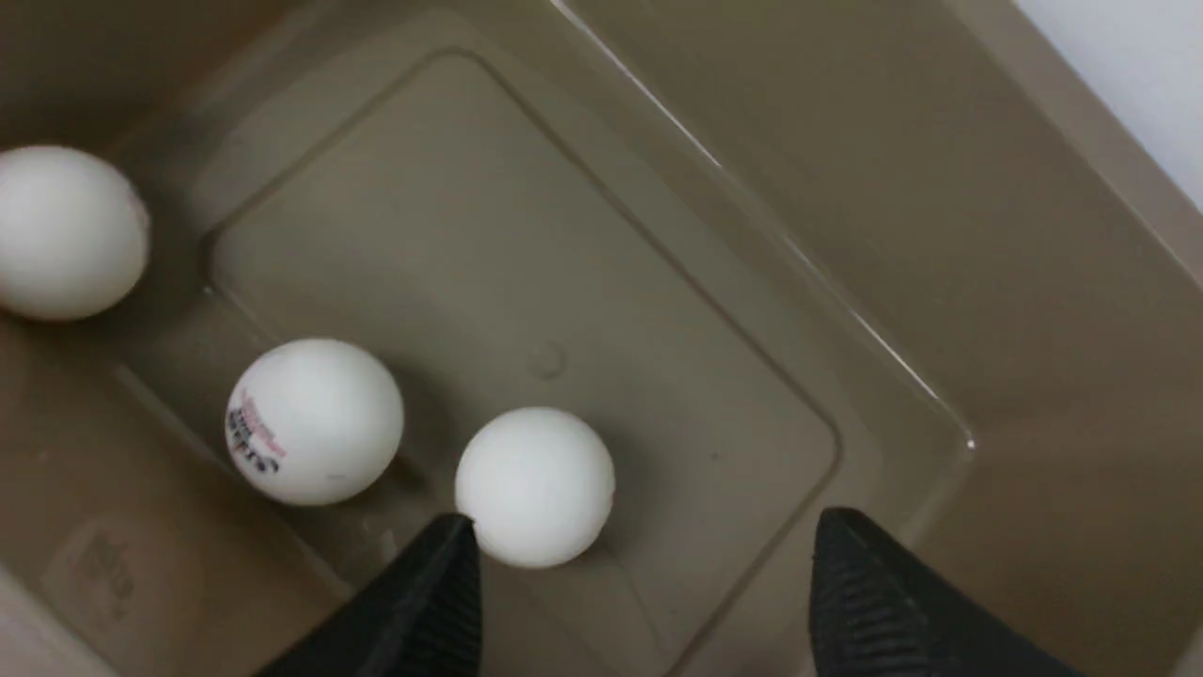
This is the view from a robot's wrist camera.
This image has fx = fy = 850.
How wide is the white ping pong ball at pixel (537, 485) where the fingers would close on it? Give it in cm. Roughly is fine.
4 centimeters.
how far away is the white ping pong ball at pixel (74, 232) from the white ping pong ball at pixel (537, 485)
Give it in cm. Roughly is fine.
12 centimeters.
